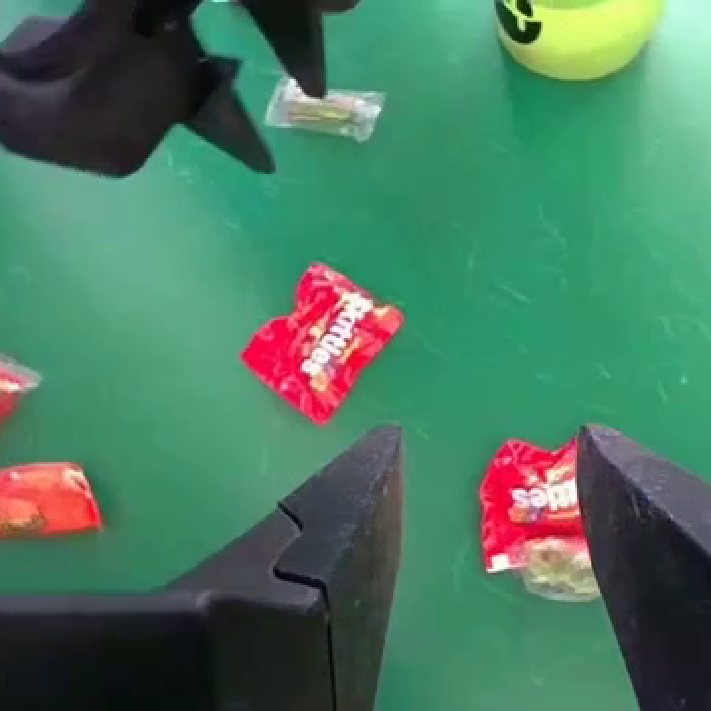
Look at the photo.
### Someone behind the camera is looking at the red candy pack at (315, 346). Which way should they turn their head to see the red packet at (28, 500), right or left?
left

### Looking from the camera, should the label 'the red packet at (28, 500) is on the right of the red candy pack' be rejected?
yes

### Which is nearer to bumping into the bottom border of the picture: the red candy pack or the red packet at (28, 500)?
the red packet

